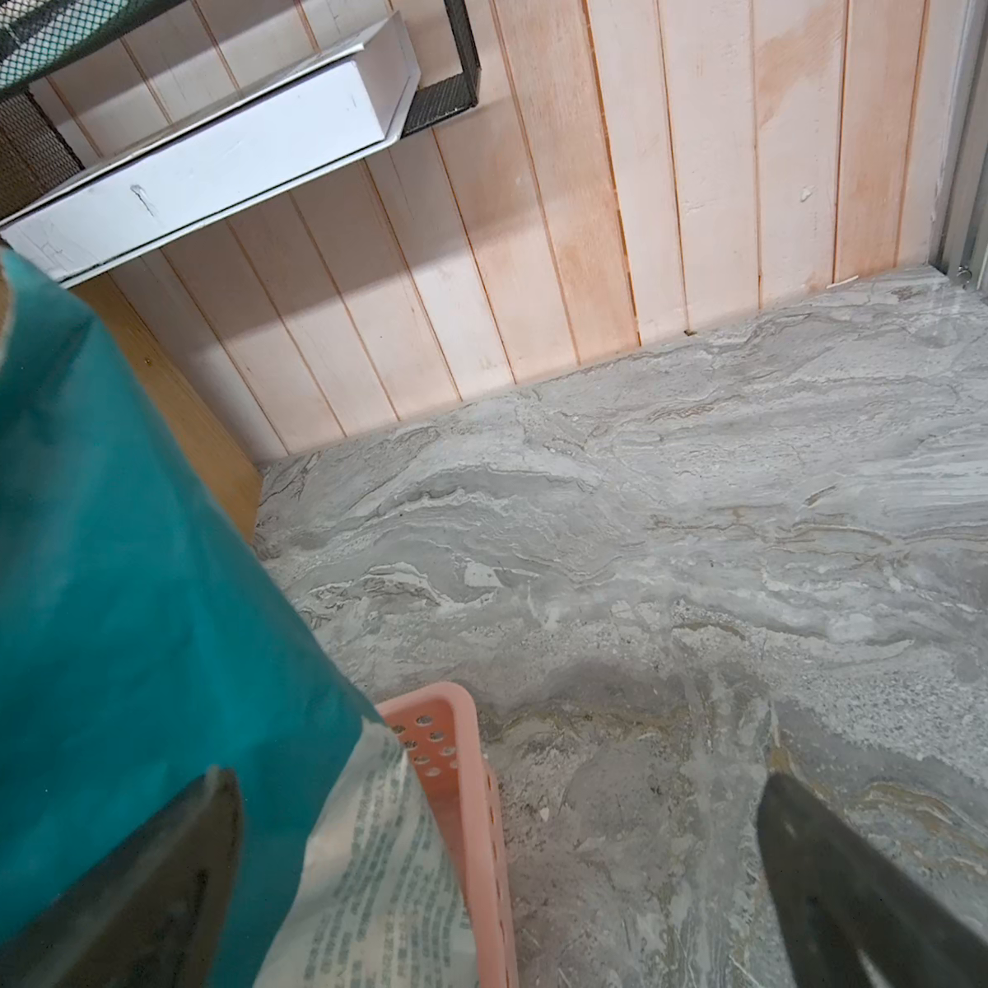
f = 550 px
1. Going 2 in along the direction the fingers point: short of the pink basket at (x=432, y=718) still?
Yes.
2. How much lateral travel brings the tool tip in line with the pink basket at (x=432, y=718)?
Just about 3.5 cm to the left.
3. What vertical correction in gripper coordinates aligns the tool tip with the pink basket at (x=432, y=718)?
It's 13.3 cm down in the gripper's frame.
